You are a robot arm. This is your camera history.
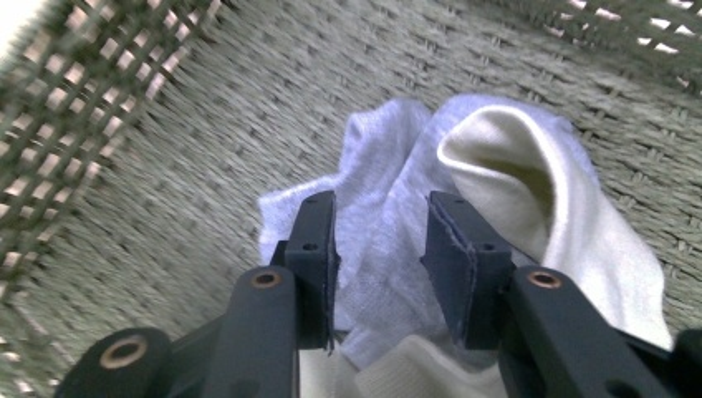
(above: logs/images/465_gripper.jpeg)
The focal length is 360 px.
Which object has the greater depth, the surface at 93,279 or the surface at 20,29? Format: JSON {"estimate": "surface at 93,279"}
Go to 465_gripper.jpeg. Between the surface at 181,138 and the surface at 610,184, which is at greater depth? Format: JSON {"estimate": "surface at 181,138"}
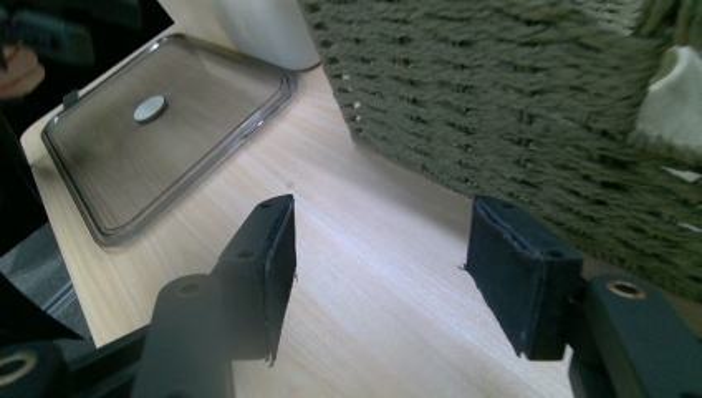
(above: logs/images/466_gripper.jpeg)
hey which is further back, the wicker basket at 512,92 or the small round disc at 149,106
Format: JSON {"estimate": "small round disc"}
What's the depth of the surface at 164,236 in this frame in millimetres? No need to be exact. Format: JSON {"estimate_mm": 254}
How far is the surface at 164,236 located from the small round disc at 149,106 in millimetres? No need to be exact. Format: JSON {"estimate_mm": 182}
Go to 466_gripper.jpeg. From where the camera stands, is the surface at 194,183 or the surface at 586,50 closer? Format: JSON {"estimate": "surface at 586,50"}
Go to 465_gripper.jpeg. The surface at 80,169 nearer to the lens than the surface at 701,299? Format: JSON {"estimate": false}
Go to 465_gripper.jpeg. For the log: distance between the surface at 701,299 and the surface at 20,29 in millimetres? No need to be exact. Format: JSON {"estimate_mm": 263}
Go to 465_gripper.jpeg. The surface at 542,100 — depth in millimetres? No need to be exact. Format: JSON {"estimate_mm": 156}
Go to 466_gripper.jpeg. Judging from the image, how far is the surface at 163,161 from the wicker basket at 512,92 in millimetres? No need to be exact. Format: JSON {"estimate_mm": 284}
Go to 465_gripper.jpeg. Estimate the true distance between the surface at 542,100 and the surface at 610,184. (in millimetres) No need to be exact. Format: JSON {"estimate_mm": 45}
